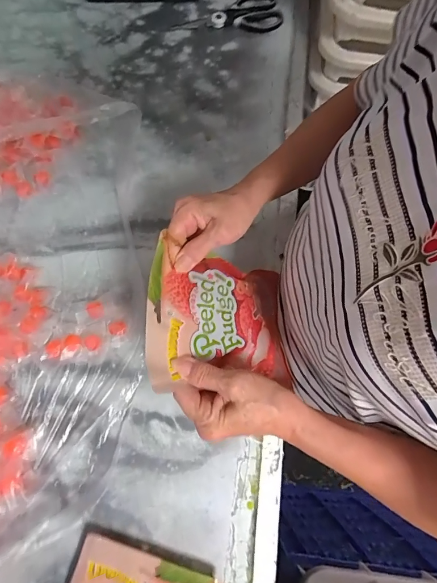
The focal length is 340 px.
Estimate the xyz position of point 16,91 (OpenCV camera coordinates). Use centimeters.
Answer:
(-28.5, -28.2, 46.1)

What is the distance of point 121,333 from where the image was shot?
0.444 metres

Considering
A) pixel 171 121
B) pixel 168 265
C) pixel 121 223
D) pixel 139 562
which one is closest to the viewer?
pixel 168 265

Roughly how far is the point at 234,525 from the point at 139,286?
0.308 metres

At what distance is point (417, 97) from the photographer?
244mm

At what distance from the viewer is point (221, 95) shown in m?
0.553

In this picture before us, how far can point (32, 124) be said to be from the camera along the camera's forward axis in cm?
44.6

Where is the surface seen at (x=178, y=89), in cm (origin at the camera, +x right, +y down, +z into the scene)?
(-6.7, -33.4, 55.5)

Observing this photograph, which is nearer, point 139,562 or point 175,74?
point 139,562

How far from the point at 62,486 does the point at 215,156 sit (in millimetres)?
489

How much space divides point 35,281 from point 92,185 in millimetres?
163

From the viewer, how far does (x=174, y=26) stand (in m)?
0.584

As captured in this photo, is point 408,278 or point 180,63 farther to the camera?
point 180,63

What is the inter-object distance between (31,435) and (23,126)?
39.0 centimetres

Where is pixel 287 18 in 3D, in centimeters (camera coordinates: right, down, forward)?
(12.1, -48.3, 60.0)

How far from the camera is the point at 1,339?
16.18 inches

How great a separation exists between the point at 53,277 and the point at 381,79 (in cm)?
44.1

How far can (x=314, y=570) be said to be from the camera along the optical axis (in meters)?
0.538

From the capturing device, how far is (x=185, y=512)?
0.403 meters

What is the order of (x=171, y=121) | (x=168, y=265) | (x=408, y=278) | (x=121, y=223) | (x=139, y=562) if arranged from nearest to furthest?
(x=408, y=278), (x=168, y=265), (x=139, y=562), (x=121, y=223), (x=171, y=121)

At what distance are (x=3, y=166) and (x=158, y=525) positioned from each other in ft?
1.729

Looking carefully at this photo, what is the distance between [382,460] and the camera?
0.304 metres
